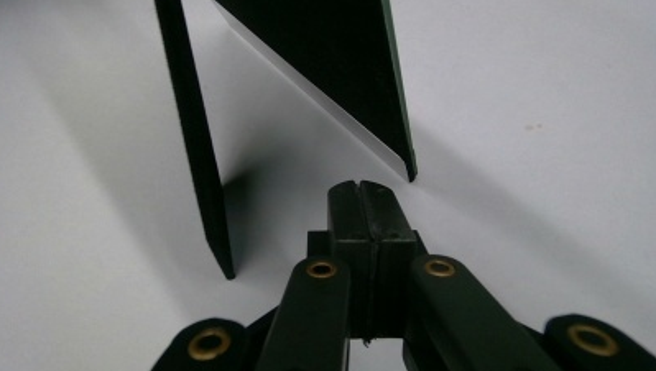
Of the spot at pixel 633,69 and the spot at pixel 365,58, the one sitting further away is the spot at pixel 633,69.
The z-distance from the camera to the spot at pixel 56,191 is 184mm.
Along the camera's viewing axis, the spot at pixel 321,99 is 190mm out.
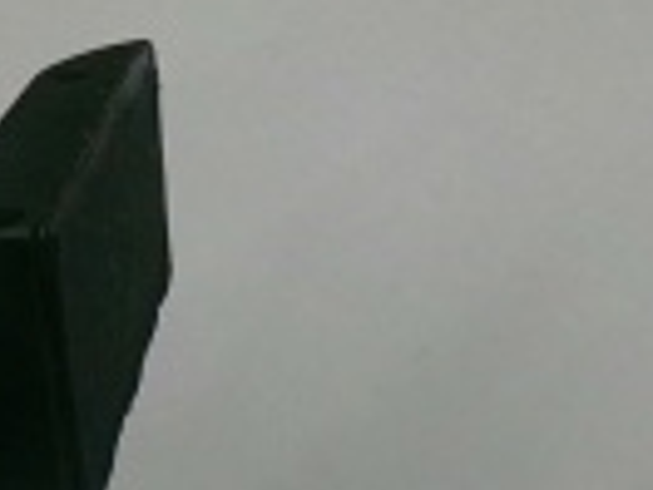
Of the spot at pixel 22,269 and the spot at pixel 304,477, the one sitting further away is the spot at pixel 304,477.
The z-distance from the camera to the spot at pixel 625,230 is 214mm.
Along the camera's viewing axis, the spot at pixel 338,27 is 253mm out.
